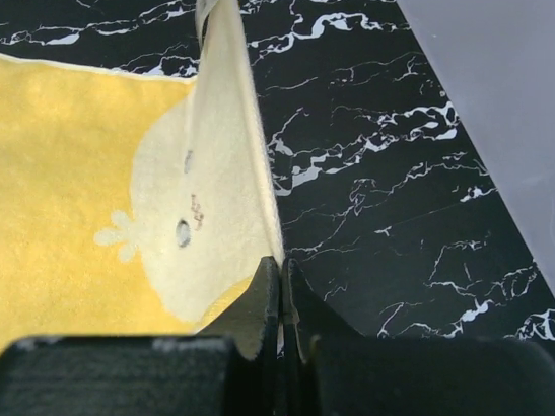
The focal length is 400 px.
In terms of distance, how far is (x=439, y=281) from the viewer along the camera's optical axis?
1.102ft

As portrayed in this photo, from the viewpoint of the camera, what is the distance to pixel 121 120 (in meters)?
0.33

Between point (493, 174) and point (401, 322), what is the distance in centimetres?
17.9

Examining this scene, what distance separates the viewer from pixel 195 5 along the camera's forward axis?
38.4cm

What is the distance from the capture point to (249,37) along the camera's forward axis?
0.39 metres

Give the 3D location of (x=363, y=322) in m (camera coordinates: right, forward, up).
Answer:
(0.069, 0.313, -0.091)

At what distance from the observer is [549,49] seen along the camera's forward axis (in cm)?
29.9

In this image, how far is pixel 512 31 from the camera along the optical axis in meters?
0.32

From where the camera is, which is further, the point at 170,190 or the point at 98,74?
the point at 98,74

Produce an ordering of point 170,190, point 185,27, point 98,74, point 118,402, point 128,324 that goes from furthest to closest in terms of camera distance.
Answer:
point 185,27
point 98,74
point 170,190
point 128,324
point 118,402

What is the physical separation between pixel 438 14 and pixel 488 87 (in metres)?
0.09

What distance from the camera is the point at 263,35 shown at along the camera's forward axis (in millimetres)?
389

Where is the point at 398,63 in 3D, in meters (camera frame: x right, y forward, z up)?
(0.124, 0.408, 0.149)

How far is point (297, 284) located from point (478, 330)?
0.922ft

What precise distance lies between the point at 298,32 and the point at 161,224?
235 millimetres

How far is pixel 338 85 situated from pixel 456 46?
121 mm

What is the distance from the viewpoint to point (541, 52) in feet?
1.00

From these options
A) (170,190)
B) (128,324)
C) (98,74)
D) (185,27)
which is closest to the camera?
(128,324)

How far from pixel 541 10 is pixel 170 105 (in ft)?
0.99

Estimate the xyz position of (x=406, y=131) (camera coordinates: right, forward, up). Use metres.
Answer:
(0.124, 0.381, 0.074)

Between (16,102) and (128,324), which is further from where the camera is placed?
(16,102)

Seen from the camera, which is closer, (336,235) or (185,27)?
(336,235)

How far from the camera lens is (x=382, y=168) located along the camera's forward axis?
0.36 meters
